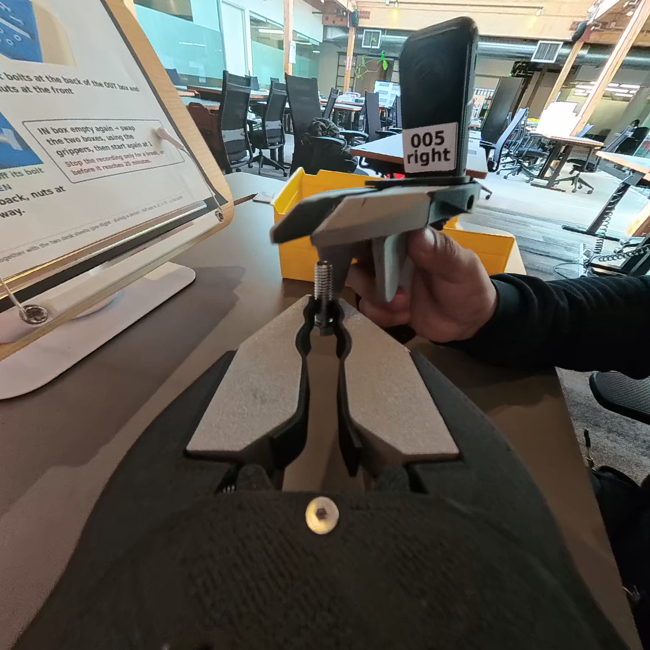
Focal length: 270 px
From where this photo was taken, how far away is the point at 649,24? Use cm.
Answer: 468.3
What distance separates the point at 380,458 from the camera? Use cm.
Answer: 6.7
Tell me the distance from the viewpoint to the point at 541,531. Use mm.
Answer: 51
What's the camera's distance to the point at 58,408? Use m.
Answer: 0.210
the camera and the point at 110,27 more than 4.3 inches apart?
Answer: yep
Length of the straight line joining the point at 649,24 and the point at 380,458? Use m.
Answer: 8.891
